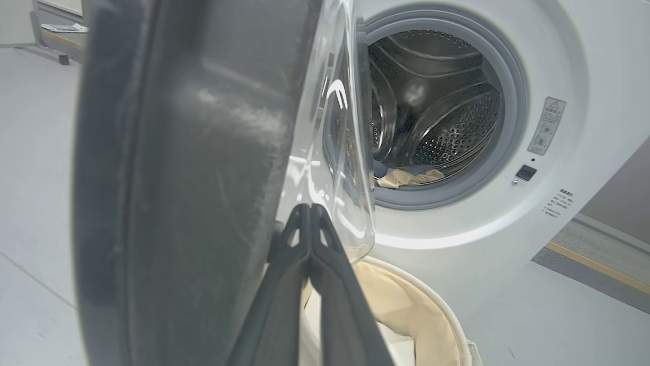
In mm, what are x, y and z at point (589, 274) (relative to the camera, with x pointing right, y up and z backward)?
(1077, -373, -1078)

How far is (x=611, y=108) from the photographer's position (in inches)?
13.56

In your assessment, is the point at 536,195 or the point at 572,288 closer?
the point at 536,195

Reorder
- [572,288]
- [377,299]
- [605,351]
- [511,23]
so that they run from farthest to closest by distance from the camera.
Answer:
1. [572,288]
2. [605,351]
3. [377,299]
4. [511,23]

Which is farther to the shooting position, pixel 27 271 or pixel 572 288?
pixel 572 288

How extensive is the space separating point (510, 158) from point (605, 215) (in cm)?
121.8

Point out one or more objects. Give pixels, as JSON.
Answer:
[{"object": "black-rimmed glass washing machine door", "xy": [187, 155]}]

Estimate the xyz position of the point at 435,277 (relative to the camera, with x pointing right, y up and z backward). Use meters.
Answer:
(0.226, -0.195, -0.558)

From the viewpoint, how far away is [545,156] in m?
0.41

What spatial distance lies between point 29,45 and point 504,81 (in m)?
2.39

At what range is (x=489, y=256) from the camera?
1.629 ft

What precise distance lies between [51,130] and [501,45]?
1.42 m

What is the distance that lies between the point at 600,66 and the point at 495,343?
27.97 inches

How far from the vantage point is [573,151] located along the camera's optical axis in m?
0.38

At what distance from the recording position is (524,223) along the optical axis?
1.475 ft

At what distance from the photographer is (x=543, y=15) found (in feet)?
1.11

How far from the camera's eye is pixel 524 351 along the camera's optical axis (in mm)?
724

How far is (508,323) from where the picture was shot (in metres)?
0.79
